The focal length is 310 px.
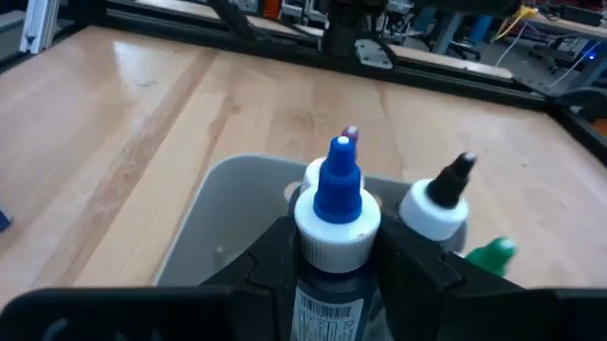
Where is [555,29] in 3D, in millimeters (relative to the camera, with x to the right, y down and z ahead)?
(1502, -862, 1831)

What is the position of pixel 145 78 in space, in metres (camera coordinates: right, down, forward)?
(-0.186, -0.111, 0.356)

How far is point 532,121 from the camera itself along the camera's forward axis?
0.466 metres

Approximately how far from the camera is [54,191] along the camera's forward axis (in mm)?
221

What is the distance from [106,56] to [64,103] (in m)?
0.111

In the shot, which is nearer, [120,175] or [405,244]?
[405,244]

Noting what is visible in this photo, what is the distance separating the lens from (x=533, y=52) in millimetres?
3746

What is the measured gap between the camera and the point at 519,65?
129.93 inches

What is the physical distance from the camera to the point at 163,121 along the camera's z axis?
304mm

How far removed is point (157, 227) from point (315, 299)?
0.161 meters

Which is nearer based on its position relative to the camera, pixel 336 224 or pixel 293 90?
pixel 336 224

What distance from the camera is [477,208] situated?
29.4 cm

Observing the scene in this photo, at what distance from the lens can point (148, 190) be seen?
237mm

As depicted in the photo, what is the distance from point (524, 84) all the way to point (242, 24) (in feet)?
1.562

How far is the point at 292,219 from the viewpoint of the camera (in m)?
0.099

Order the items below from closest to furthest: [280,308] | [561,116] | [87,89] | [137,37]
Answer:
[280,308] → [87,89] → [137,37] → [561,116]

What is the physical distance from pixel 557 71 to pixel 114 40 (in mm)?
4358
